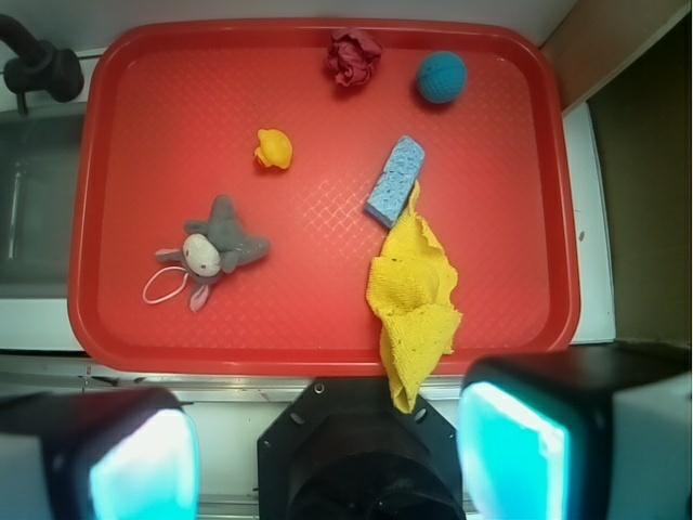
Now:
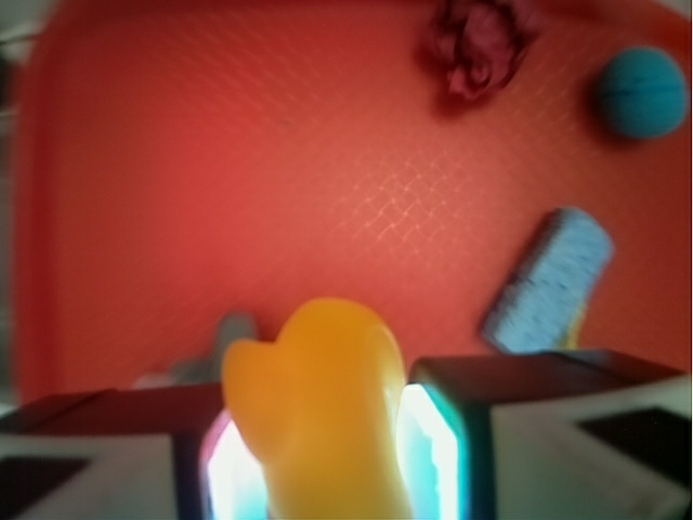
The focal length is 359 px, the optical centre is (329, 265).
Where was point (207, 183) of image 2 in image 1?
[210, 136]
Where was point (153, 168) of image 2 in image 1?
[179, 129]
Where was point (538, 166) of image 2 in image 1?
[390, 123]
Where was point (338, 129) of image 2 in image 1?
[282, 107]
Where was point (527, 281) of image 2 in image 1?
[383, 173]
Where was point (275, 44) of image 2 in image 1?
[248, 66]
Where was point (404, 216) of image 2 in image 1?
[319, 150]
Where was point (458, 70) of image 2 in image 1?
[339, 73]
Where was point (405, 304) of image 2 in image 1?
[322, 197]
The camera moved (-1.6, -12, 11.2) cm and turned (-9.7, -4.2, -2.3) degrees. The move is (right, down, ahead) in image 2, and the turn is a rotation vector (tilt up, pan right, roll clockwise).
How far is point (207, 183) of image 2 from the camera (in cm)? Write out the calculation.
Match in image 1: (210, 136)
Lens distortion: small
Corrected for the turn = (210, 136) rotated by (9.7, 4.2, 2.3) degrees = (237, 61)
Disparity in y = 61 - 183 = -122 px
Pixels from centre = 61 - 265 = -204 px
Depth = (focal length * move down - pixels from centre * move ahead) / disparity = (359 * (-12) - (-204) * 11.2) / (-122) = (-4308 - (-2284.8)) / (-122) = -2023.2 / (-122) = 16.6 cm
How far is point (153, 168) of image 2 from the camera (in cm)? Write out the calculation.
Match in image 1: (179, 129)
Lens distortion: small
Corrected for the turn = (179, 129) rotated by (9.7, 4.2, 2.3) degrees = (205, 53)
Disparity in y = 53 - 168 = -115 px
Pixels from centre = 53 - 265 = -212 px
Depth = (focal length * move down - pixels from centre * move ahead) / disparity = (359 * (-12) - (-212) * 11.2) / (-115) = (-4308 - (-2374.4)) / (-115) = -1933.6 / (-115) = 16.8 cm
